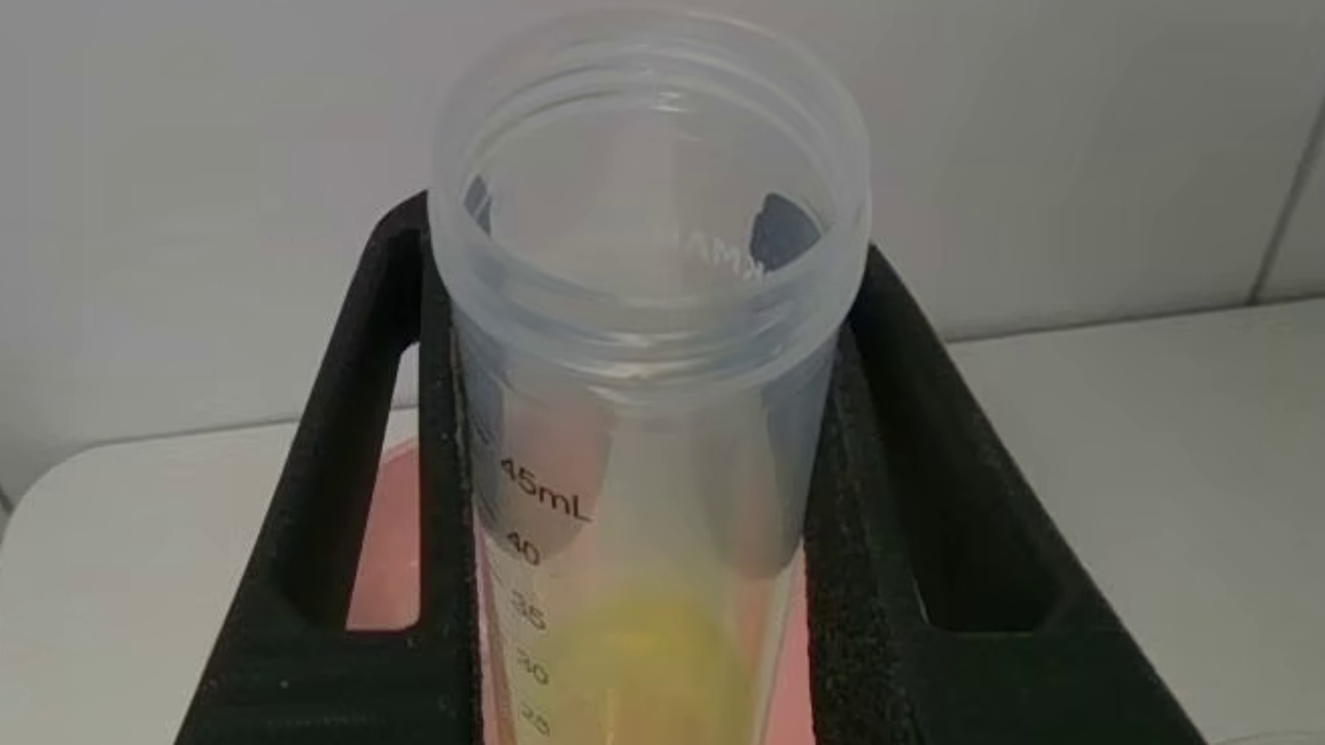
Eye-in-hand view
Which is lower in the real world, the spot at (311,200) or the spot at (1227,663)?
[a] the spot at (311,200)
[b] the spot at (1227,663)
[b] the spot at (1227,663)
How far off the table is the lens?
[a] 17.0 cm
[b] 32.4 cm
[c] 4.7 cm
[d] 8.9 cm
[b] 32.4 cm
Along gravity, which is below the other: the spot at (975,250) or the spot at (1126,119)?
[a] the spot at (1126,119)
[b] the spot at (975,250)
[b] the spot at (975,250)
